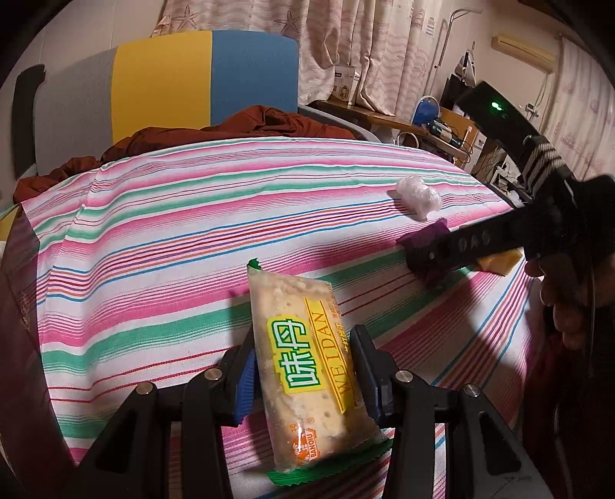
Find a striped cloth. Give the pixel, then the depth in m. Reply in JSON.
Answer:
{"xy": [173, 238], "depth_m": 0.167}

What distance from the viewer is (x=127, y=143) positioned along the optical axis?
27.4 cm

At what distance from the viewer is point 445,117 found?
1529 millimetres

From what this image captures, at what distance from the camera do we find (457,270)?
199 mm

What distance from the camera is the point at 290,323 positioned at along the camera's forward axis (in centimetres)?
10.2

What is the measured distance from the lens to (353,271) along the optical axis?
0.18 meters

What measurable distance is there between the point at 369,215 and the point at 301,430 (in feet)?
0.72

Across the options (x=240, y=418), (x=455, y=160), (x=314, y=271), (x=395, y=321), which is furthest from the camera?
(x=455, y=160)

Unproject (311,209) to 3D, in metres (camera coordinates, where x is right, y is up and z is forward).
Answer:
(0.006, 0.058, 0.228)

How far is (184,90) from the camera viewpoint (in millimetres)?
573

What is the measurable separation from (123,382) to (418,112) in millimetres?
2091

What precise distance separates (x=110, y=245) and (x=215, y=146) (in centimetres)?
25.2

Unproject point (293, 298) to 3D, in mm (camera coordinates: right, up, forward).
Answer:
(-6, -14, 112)

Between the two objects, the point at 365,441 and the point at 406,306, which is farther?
the point at 406,306

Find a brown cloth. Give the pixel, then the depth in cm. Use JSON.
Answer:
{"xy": [246, 127], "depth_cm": 46.1}

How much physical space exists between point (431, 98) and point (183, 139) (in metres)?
2.06

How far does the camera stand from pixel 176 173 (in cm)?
24.5

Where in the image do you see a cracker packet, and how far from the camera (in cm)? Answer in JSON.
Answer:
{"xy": [308, 369], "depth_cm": 8.9}

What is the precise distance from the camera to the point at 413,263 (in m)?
0.18

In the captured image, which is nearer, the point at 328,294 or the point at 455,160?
the point at 328,294
